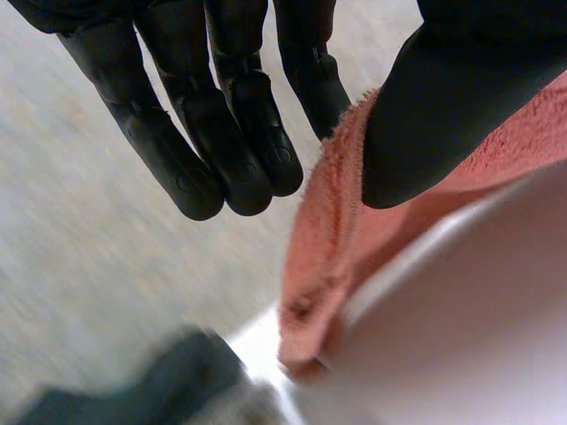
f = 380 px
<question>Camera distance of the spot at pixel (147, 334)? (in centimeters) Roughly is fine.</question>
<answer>roughly 56 centimeters</answer>
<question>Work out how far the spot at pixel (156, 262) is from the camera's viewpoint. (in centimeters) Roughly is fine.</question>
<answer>roughly 56 centimeters</answer>
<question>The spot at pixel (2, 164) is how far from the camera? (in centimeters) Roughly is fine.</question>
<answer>roughly 49 centimeters</answer>
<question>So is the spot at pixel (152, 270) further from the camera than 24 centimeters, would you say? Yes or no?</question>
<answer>yes</answer>
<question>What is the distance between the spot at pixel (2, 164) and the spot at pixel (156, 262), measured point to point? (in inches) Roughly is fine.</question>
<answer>roughly 9 inches</answer>
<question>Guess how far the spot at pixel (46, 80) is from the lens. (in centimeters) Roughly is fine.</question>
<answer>roughly 50 centimeters</answer>
